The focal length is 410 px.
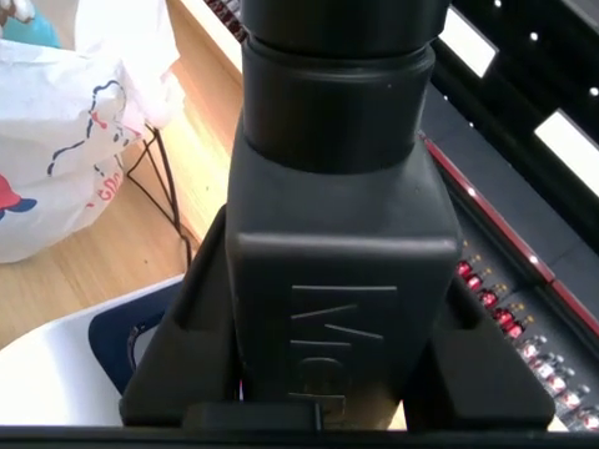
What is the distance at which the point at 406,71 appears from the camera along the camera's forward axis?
0.061 meters

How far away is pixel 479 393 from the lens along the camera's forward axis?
0.070 m

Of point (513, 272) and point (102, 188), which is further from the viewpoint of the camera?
point (513, 272)

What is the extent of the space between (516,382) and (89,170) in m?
0.205

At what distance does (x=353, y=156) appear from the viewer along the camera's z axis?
6.6 centimetres

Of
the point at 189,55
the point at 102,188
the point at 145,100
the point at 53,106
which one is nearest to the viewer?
the point at 53,106

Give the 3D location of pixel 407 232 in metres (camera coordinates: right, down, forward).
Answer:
(0.016, 0.001, 0.061)

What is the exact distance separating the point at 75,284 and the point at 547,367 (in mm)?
2113

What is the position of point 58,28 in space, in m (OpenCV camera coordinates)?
(-0.170, -0.138, 0.278)

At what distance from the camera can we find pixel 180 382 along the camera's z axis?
0.068 meters

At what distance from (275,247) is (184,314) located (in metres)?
0.033

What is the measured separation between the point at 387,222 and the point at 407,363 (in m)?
0.031

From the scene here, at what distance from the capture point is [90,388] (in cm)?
11.0

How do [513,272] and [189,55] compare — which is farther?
[513,272]

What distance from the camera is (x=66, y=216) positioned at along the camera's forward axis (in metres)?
0.201

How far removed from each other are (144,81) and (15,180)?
0.151m

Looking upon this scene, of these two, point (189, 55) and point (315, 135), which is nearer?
point (315, 135)

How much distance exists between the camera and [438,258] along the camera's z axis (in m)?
0.060

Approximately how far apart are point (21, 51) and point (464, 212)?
210.8cm

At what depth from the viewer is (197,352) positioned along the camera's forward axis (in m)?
0.073

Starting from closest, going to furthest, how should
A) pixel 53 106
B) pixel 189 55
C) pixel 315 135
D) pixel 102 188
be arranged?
1. pixel 315 135
2. pixel 53 106
3. pixel 102 188
4. pixel 189 55

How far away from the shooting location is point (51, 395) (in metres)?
0.097

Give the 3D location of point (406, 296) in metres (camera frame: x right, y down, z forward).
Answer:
(0.017, 0.011, 0.065)
